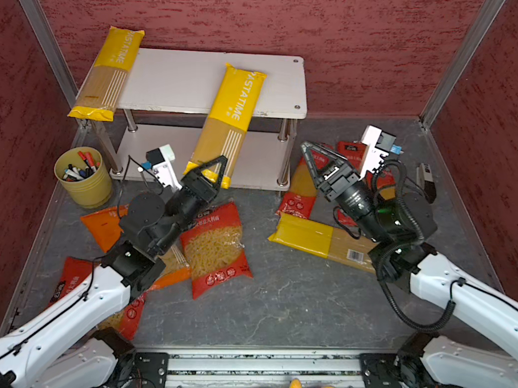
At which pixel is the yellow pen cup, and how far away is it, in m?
(82, 171), 0.980 m
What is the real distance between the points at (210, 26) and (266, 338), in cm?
79.6
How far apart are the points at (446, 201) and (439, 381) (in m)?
0.546
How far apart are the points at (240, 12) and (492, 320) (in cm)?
83.7
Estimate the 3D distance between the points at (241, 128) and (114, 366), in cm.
49.1
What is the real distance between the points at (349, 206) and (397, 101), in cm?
76.9
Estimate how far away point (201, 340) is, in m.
0.799
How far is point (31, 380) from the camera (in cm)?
43.5
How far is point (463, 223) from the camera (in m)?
1.014
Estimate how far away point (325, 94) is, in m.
1.193
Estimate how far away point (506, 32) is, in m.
0.914
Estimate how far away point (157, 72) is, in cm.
84.1
